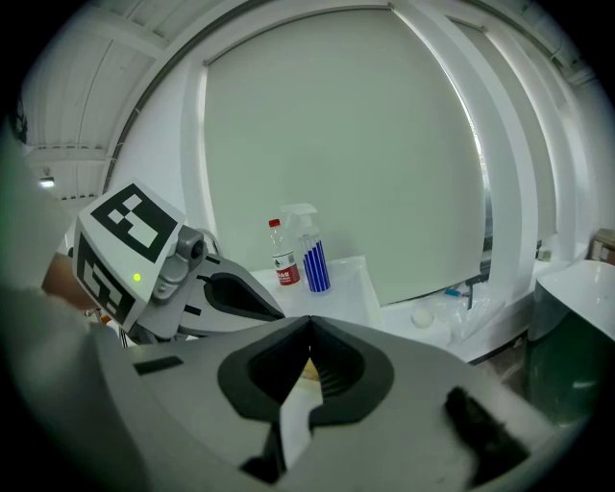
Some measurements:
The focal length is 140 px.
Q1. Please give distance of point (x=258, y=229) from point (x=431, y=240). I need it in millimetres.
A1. ~890 millimeters

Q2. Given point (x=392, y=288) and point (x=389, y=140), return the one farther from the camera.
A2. point (x=392, y=288)

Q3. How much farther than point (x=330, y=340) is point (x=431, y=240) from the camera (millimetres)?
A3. ~521 millimeters

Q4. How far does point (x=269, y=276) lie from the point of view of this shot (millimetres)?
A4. ~517 millimeters

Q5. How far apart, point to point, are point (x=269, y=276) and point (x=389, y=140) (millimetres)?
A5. ~791 millimeters

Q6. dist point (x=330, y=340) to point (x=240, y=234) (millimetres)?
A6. ~792 millimeters

